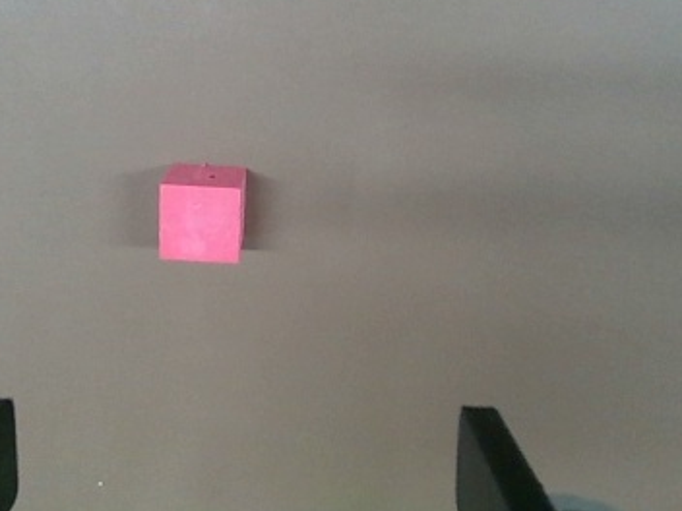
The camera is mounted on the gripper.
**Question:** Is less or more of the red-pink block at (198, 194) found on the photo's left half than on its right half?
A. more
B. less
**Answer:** A

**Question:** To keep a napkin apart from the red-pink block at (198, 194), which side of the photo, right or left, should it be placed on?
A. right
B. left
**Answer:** A

